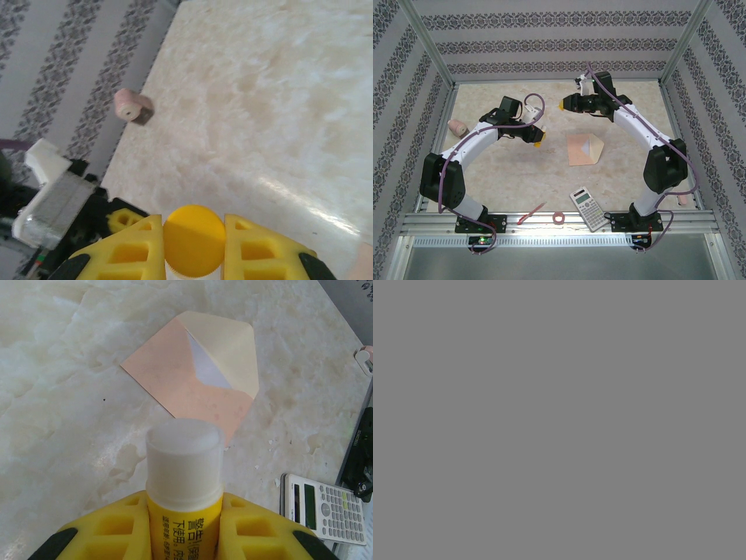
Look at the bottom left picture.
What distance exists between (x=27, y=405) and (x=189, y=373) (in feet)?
0.60

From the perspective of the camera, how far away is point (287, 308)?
0.44m

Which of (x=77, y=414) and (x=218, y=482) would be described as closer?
(x=218, y=482)

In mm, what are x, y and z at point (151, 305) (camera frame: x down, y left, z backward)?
(-150, 40, -295)

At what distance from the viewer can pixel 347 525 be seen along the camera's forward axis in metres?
0.34

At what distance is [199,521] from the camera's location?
6.7 centimetres

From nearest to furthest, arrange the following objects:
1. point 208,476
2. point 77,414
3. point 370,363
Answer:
point 208,476 → point 77,414 → point 370,363

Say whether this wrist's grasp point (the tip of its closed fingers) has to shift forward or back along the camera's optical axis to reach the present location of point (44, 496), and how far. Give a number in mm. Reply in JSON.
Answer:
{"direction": "forward", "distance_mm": 105}

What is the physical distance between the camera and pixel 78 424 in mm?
225

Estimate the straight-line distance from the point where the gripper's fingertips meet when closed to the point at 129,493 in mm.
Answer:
153

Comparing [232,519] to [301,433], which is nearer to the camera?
[232,519]

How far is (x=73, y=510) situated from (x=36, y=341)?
0.17 m

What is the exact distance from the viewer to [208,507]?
0.07 meters

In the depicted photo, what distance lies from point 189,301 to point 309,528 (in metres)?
0.36

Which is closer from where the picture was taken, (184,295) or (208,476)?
(208,476)

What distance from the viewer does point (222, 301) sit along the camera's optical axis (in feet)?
1.18

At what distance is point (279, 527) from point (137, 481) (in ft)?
0.62

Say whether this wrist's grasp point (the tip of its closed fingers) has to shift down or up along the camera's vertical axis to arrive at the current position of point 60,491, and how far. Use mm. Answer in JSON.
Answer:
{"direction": "down", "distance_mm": 28}

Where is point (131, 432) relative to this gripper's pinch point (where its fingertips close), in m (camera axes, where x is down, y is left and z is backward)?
(-0.023, 0.056, -0.153)

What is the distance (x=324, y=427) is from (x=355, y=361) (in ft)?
0.74

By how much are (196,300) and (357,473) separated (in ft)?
1.29

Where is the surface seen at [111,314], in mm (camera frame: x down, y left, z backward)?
(-126, 83, -267)

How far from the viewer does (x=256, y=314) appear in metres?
0.39

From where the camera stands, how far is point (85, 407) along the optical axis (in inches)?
9.10

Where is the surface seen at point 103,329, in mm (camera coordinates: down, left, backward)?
(-105, 90, -259)

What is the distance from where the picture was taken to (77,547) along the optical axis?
0.186 ft

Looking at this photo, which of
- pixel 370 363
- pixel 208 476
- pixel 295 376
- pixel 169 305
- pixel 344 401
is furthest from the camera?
pixel 370 363
